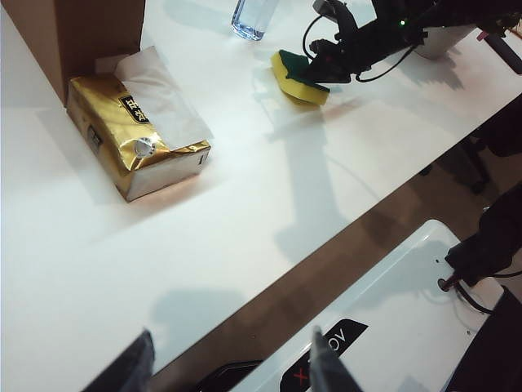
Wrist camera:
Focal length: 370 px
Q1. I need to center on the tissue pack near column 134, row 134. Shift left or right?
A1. left

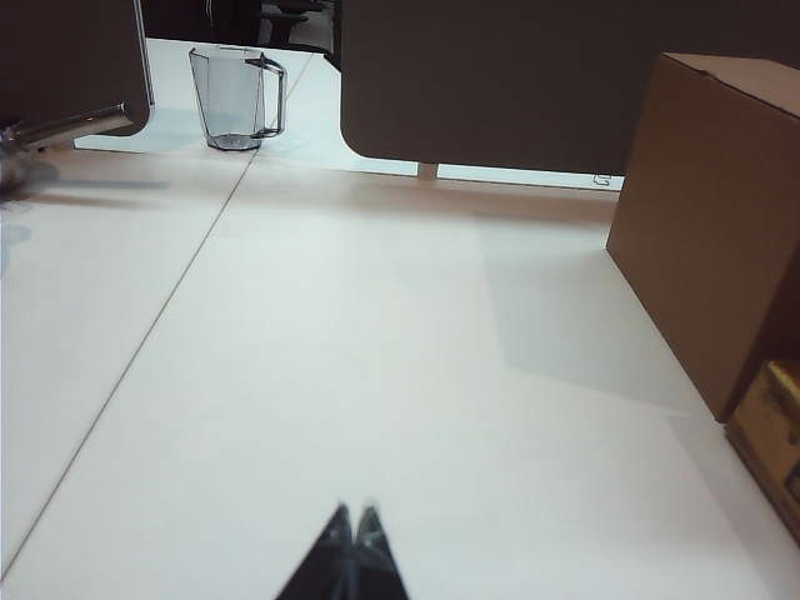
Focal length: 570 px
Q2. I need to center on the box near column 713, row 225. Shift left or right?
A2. right

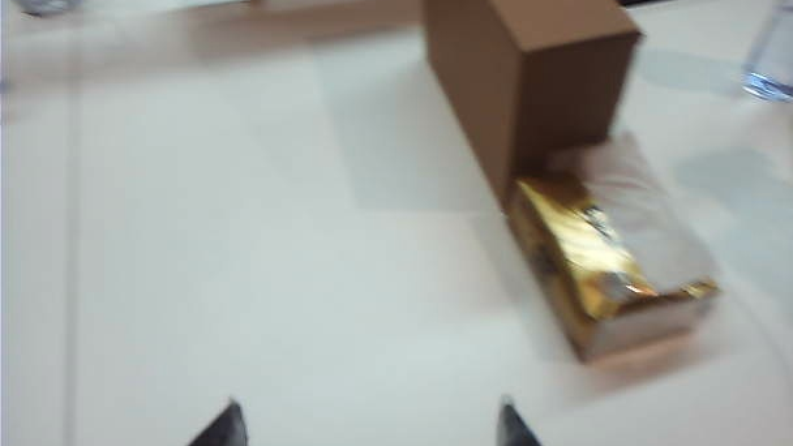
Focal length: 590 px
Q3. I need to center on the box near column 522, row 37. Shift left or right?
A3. right

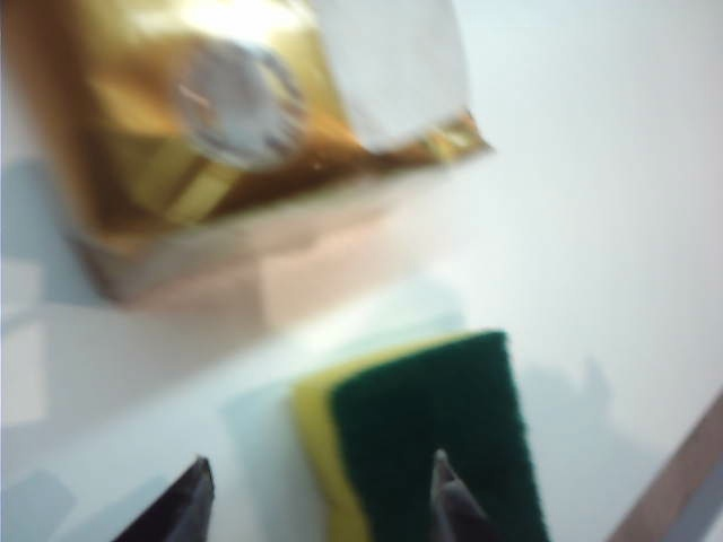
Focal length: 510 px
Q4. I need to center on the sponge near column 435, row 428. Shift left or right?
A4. right

